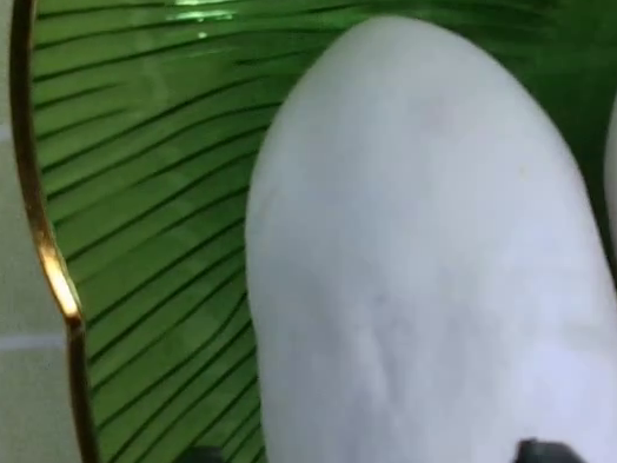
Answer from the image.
From the viewpoint of this shot, is the spot at pixel (68, 312) under 0.28 m away? Write 1 for yes and 0 for no.
1

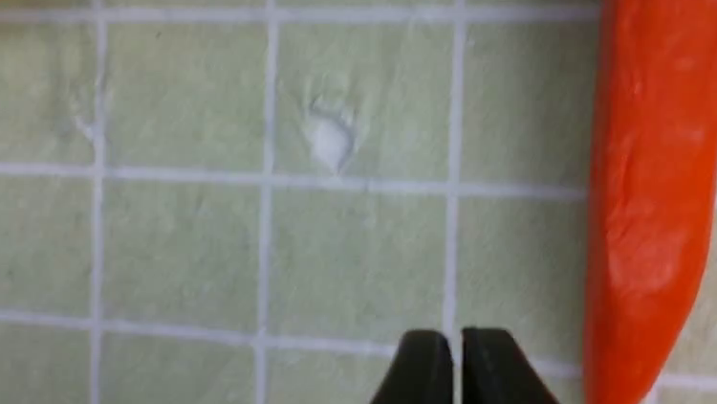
From the viewpoint of this shot, is the spot at pixel (446, 306) under 0.4 m away? Write 1 for yes and 0 for no.
1

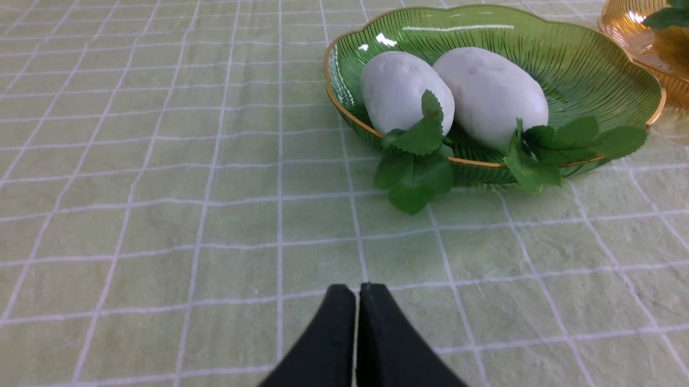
From the viewpoint of this shot, is the spot at pixel (447, 124) under 0.2 m away? Write 1 for yes and 0 for no.
0

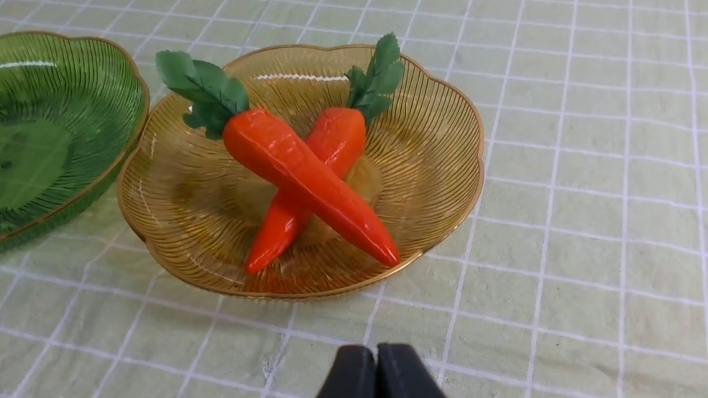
From the viewpoint of this shot, is the spot at pixel (430, 186) under 0.2 m away? Write 1 for yes and 0 for no.
0

